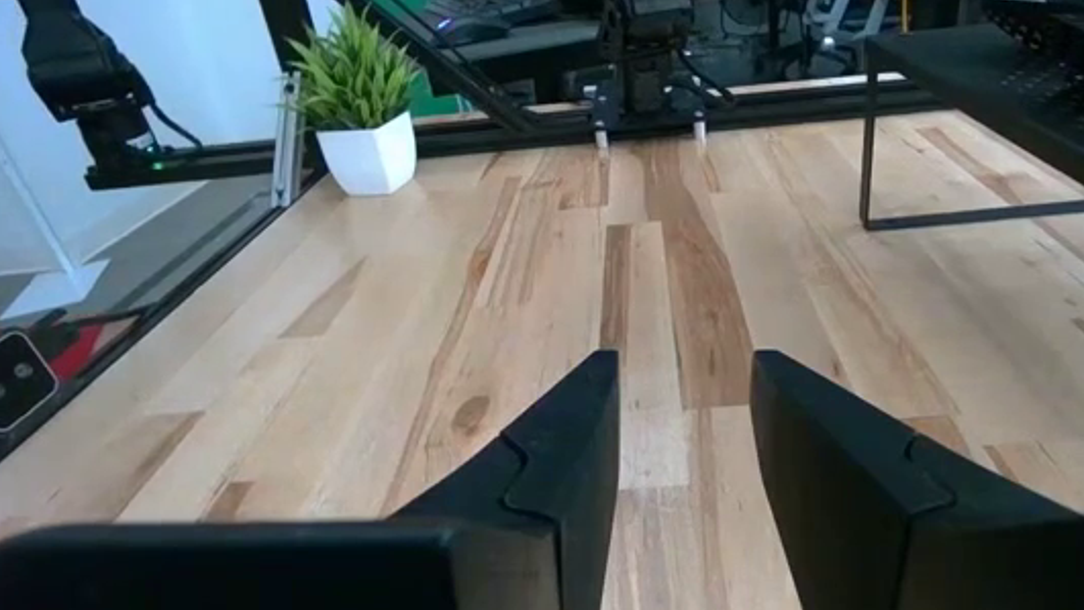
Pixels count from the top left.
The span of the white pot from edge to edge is 8 cm.
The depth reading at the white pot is 62 cm.
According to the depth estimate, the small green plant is 58 cm from the camera.
